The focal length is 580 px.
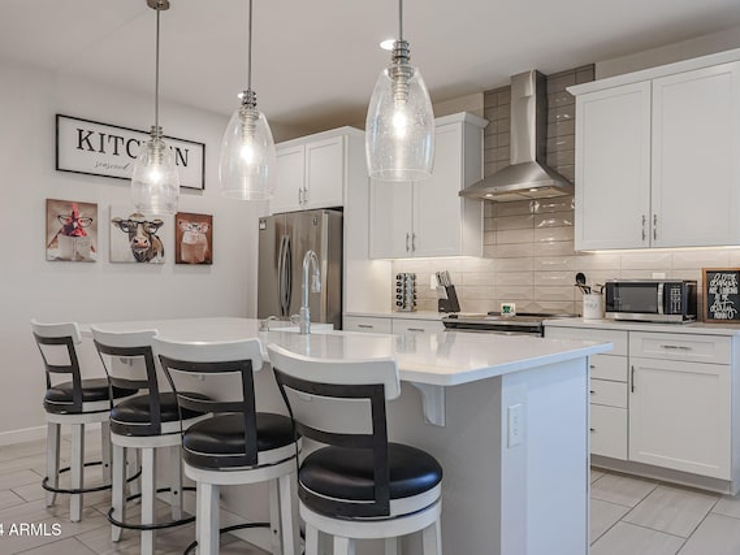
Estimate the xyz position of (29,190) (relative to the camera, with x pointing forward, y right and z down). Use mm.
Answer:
(4276, -2493, -638)

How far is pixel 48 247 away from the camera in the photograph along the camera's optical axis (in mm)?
4348

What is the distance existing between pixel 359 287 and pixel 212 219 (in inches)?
60.4

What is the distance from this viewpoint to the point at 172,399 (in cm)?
244

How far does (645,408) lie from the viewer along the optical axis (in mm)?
3327

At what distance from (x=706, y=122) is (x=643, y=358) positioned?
1.44 m

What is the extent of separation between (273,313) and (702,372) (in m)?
3.30

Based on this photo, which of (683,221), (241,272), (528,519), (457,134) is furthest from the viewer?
(241,272)

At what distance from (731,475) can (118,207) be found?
4.62 meters

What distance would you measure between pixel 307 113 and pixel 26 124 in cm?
231

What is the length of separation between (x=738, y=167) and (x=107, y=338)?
3.39m

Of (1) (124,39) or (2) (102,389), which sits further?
(1) (124,39)

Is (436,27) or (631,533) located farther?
(436,27)

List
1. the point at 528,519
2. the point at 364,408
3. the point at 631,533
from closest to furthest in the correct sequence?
the point at 364,408 < the point at 528,519 < the point at 631,533

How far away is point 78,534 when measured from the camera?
2.65m

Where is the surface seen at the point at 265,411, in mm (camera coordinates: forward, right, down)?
(2508, -450, 581)

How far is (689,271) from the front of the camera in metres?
3.67

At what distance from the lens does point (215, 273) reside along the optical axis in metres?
5.38

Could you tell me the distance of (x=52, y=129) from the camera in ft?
14.4

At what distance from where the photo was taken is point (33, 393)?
431cm

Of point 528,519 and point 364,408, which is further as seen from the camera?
point 528,519

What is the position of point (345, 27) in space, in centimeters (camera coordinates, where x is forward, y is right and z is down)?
(360, -15, -156)

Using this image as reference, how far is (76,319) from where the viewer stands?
448 cm
